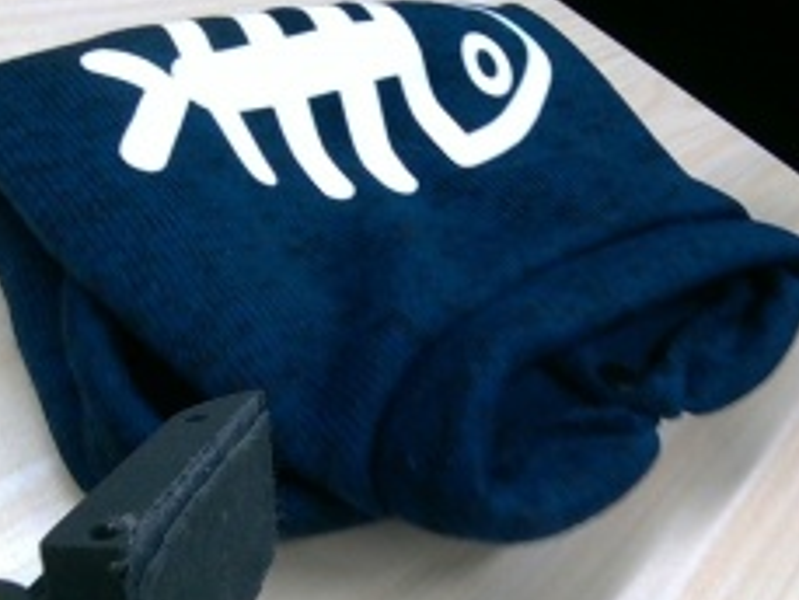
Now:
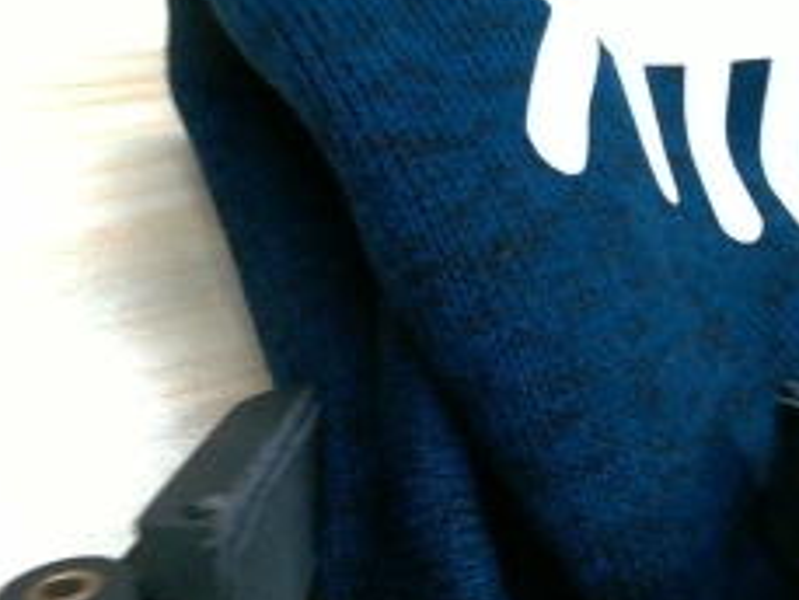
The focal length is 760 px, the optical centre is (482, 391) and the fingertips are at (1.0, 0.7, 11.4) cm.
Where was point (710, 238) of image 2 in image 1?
[311, 200]
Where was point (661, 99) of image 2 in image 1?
[258, 129]
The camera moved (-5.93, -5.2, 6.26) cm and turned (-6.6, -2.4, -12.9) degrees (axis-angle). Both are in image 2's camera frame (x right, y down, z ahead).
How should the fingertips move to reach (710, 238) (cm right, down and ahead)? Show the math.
Same point in image 1: (311, 200)
Lens distortion: small
With the camera's turn undone = (311, 200) rotated by (6.6, 2.4, 12.9) degrees = (396, 75)
Parallax in x = 396 − 710 = -314 px
Pixels from centre = 396 − 482 = -86 px
Depth = (focal length × move right − pixels from centre × move ahead) ÷ parallax = (760 × (-5.93) − (-86) × 6.26) ÷ (-314) = (-4506.8 − (-538.36)) ÷ (-314) = -3968.44 ÷ (-314) = 12.6 cm
Right of the camera = (x − centre x) × depth ÷ focal length = (710 − 482) × 12.6 ÷ 760 = 3.8 cm
Down from the camera = (y − centre y) × depth ÷ focal length = (238 − 391) × 12.6 ÷ 760 = -2.5 cm
Offset = (right, down, depth) − fingertips = (3.8, -2.5, 12.6) − (1.0, 0.7, 11.4) = (2.8, -3.2, 1.2) cm
Between the fingers? no
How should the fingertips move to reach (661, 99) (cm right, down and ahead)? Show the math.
Same point in image 1: (258, 129)
Lens distortion: small
With the camera's turn undone = (258, 129) rotated by (6.6, 2.4, 12.9) degrees = (358, -12)
Parallax in x = 358 − 661 = -303 px
Pixels from centre = 358 − 482 = -124 px
Depth = (focal length × move right − pixels from centre × move ahead) ÷ parallax = (760 × (-5.93) − (-124) × 6.26) ÷ (-303) = (-4506.8 − (-776.24)) ÷ (-303) = -3730.56 ÷ (-303) = 12.3 cm
Right of the camera = (x − centre x) × depth ÷ focal length = (661 − 482) × 12.3 ÷ 760 = 2.9 cm
Down from the camera = (y − centre y) × depth ÷ focal length = (99 − 391) × 12.3 ÷ 760 = -4.7 cm
Offset = (right, down, depth) − fingertips = (2.9, -4.7, 12.3) − (1.0, 0.7, 11.4) = (1.9, -5.4, 0.9) cm
Between the fingers? no
